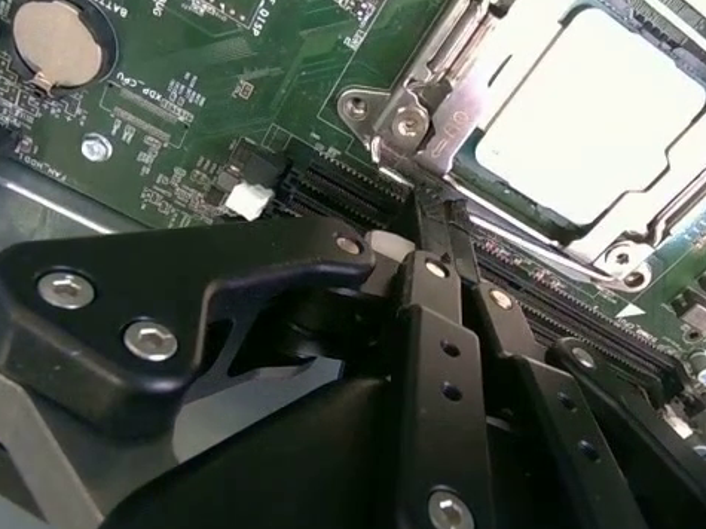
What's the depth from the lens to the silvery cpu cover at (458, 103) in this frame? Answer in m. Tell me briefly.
Somewhere near 0.135 meters.
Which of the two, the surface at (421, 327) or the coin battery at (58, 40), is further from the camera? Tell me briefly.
The coin battery at (58, 40) is the farther one.
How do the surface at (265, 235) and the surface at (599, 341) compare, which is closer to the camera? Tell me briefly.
The surface at (265, 235), I think.
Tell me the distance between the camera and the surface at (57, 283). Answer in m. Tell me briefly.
The surface at (57, 283) sits about 0.073 meters away.
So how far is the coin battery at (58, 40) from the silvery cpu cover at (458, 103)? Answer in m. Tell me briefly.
approx 0.092 meters
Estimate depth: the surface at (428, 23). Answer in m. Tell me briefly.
Around 0.132 meters.
